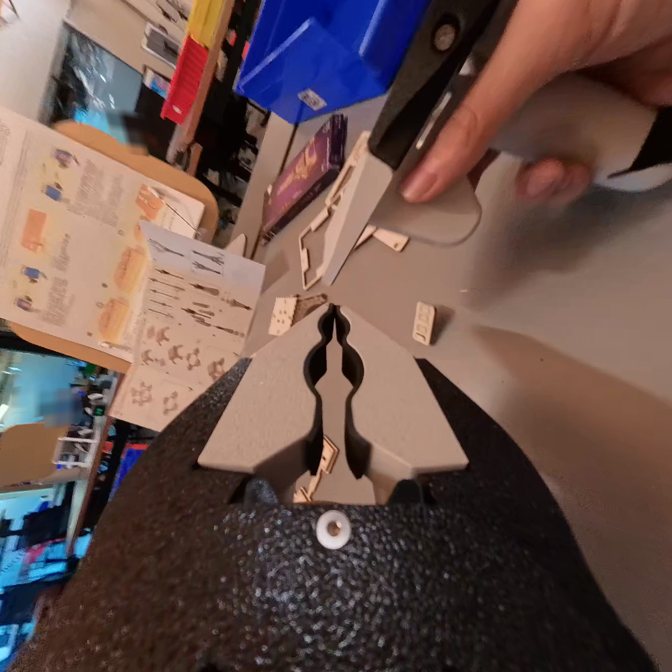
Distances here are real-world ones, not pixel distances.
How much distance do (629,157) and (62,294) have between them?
62.9 centimetres

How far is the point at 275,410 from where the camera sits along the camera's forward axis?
0.255 ft

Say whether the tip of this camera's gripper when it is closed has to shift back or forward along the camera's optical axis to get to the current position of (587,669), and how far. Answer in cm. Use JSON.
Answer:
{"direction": "back", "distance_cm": 11.6}

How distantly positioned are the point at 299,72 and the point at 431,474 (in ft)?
1.474

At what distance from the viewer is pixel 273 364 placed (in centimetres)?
9.4

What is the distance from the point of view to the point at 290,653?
38 millimetres

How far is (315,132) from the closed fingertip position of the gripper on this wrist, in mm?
410

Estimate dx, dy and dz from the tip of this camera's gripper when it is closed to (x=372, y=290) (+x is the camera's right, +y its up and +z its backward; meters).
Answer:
(0.035, 0.029, -0.115)

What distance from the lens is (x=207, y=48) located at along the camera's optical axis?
1.428m

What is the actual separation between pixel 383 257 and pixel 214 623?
26.2cm

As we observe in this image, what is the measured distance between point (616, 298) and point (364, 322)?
0.130 meters

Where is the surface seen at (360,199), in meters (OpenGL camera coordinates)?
(0.010, 0.057, -0.119)

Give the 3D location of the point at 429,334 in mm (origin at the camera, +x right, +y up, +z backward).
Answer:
(69, 1, -210)

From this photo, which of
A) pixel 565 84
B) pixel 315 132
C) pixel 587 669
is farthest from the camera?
pixel 315 132

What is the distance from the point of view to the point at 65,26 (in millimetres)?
4708

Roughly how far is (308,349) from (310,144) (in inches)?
15.83

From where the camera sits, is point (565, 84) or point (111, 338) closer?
point (565, 84)

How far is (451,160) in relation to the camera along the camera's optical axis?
10.5cm

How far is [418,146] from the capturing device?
11.6 cm

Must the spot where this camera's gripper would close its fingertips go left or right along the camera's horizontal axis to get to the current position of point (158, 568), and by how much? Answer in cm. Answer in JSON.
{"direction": "left", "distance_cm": 2.9}

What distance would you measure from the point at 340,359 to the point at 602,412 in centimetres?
19.1

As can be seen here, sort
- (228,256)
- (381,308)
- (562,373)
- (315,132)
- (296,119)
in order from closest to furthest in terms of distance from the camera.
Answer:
1. (562,373)
2. (381,308)
3. (228,256)
4. (315,132)
5. (296,119)

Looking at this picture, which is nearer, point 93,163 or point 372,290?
point 372,290

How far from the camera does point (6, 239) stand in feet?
1.341

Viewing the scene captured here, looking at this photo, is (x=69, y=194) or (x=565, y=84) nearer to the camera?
(x=565, y=84)

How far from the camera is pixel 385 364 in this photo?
0.311 ft

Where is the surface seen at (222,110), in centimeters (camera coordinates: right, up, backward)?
(-59.4, 118.5, -147.8)
